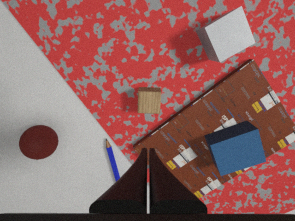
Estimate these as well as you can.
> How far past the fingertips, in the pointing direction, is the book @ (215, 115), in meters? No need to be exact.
0.12 meters
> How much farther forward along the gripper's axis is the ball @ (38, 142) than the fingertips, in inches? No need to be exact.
4 inches
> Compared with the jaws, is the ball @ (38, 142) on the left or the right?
Left
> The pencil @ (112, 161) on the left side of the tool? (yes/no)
Yes
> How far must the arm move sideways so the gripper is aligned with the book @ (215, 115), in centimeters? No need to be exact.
8 centimeters to the right
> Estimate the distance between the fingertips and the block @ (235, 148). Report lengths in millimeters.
151 millimeters
